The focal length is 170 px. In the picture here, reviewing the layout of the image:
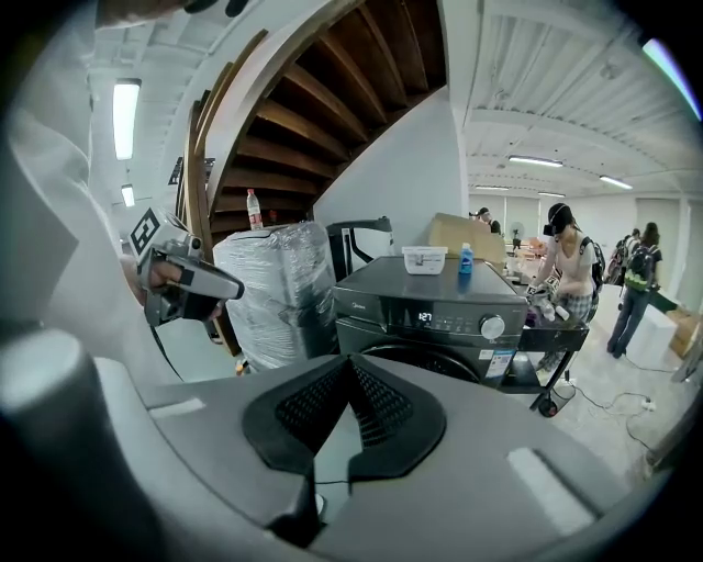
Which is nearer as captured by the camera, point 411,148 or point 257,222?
point 257,222

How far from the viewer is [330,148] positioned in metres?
1.29

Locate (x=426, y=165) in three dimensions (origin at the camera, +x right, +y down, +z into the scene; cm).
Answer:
(76.3, -113.7, 142.7)

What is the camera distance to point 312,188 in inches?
72.12

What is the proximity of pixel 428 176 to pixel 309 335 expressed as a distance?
1.80m

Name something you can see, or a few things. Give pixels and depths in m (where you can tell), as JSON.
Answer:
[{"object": "tub", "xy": [425, 260], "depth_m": 0.571}, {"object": "cart", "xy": [549, 330]}, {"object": "blue bottle", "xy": [467, 260], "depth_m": 0.546}]

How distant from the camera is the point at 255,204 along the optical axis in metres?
0.79

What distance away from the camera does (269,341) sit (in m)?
0.83

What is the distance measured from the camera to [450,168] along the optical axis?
1.36 metres

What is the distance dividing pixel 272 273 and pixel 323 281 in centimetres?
29.4

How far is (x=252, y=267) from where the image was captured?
2.437 ft

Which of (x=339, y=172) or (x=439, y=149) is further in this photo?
(x=339, y=172)

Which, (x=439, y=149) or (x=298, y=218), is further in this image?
(x=298, y=218)

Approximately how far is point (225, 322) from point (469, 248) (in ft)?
5.87

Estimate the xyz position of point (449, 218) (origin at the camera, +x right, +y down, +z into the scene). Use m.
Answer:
(0.943, -0.551, 1.422)

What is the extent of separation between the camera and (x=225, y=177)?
2.878ft

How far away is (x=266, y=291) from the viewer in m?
0.76

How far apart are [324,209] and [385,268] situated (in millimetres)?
1603
